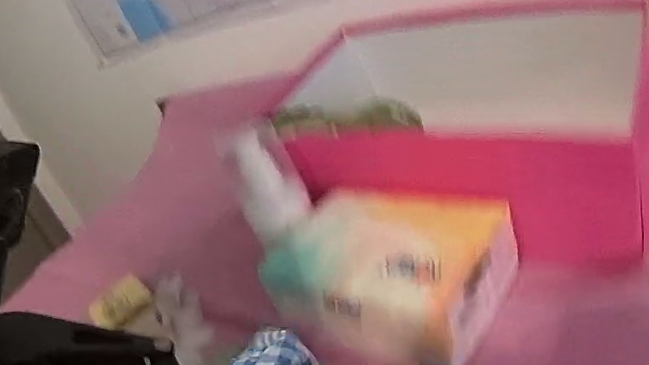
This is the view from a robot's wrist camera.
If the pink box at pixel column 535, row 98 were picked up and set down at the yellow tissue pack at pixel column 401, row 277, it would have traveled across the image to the left.
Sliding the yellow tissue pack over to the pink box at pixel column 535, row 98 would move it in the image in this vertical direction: up.
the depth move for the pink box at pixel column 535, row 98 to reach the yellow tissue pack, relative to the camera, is closer
